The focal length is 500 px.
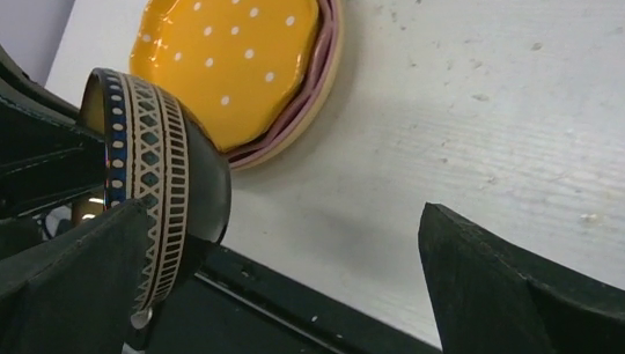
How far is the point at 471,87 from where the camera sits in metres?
0.33

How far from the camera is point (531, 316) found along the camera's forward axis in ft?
0.28

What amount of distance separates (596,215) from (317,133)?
0.20m

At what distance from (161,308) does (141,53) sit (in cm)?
22.9

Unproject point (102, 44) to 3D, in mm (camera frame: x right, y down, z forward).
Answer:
(-262, -165, 607)

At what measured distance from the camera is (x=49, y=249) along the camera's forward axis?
101mm

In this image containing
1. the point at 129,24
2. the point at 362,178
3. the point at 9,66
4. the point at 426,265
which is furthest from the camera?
the point at 129,24

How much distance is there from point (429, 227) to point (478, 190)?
183 millimetres

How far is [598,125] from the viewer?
281 millimetres

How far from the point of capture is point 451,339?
0.408ft

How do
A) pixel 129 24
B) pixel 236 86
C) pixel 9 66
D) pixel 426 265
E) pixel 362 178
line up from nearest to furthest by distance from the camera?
pixel 426 265 < pixel 9 66 < pixel 362 178 < pixel 236 86 < pixel 129 24

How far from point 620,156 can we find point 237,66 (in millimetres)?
262

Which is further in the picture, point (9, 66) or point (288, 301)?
point (288, 301)

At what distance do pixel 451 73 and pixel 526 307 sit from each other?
0.27 meters

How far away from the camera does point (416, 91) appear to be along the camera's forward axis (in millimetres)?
349

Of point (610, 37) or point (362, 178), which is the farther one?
point (362, 178)

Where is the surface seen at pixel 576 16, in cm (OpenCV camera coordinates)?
(15.7, -9.6, 29.8)

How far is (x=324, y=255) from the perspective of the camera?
36.6 cm

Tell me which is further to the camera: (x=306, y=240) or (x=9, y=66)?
(x=306, y=240)

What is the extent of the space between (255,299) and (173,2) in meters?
0.27

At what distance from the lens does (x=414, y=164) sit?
0.34 m

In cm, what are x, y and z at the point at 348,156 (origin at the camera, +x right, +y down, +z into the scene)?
(2.6, -1.5, 37.1)

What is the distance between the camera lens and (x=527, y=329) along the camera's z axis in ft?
0.28
